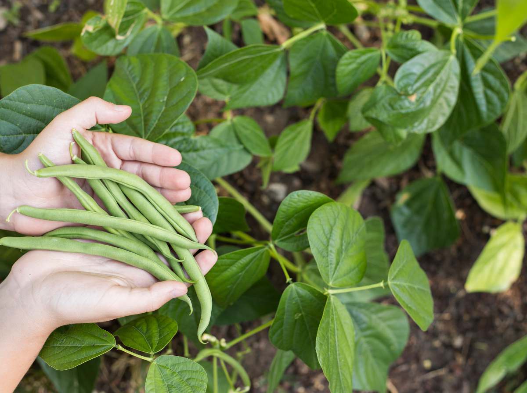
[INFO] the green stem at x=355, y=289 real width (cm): 0.3
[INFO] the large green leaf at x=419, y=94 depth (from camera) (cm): 54.0
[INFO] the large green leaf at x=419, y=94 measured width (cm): 5.8
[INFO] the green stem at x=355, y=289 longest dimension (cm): 4.3
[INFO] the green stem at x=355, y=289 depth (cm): 48.9
